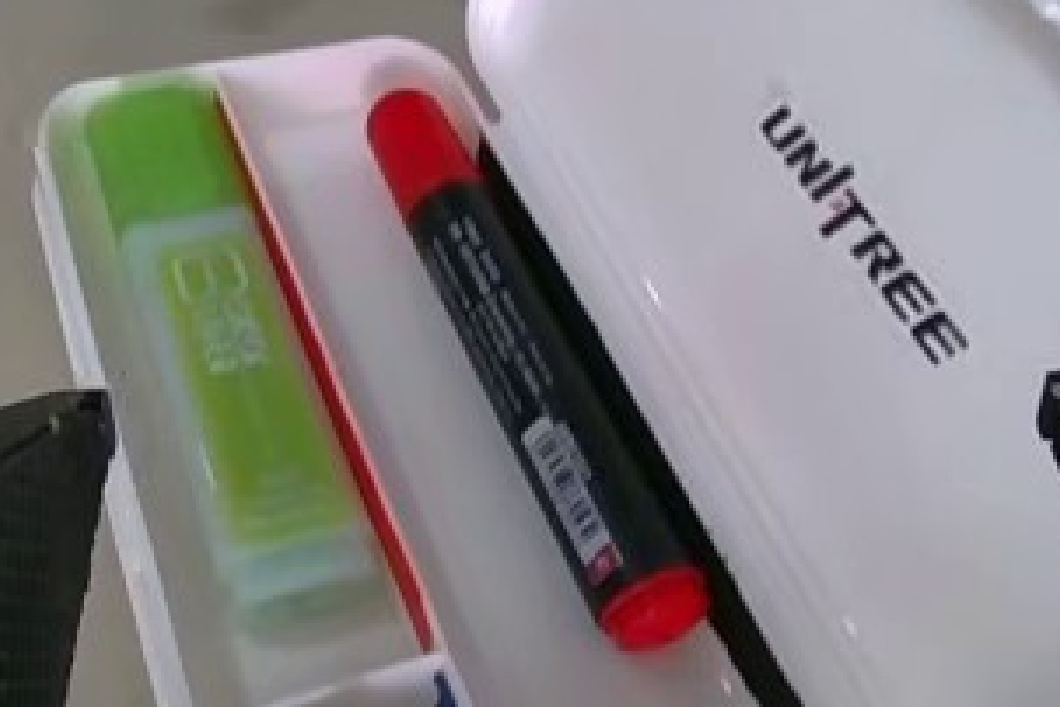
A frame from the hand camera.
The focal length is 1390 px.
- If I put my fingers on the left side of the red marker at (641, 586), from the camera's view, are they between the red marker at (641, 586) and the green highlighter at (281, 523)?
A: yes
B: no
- A
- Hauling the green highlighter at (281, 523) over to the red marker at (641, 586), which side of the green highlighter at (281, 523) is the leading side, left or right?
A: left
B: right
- B
